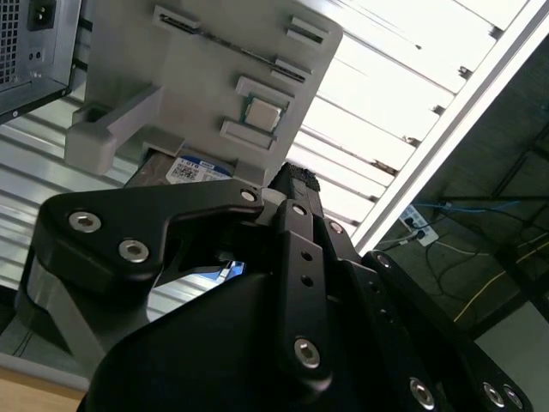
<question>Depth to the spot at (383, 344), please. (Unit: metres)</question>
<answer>0.076</answer>
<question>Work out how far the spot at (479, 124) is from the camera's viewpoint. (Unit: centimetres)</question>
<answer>119.0</answer>
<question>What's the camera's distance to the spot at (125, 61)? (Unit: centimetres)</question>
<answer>32.9</answer>
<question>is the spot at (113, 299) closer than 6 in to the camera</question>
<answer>Yep</answer>
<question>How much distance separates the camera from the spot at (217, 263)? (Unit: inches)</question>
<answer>4.4</answer>
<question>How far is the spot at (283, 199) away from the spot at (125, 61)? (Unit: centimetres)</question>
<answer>27.7</answer>
